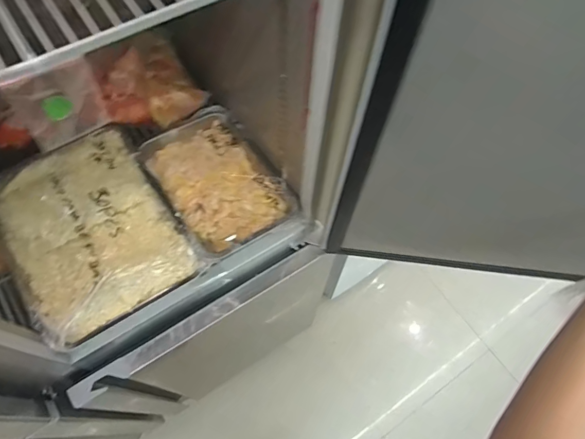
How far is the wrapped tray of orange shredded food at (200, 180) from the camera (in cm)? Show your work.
Edge pixels: (180, 125), (256, 237)
Physical span ≈ 26.2 cm
Apparent span = sqrt((256 - 180)^2 + (237 - 125)^2) = 135 px
Focal length ≈ 400 px
Depth = focal length * physical span / apparent span = 400 * 26.2 / 135 = 77.6 cm
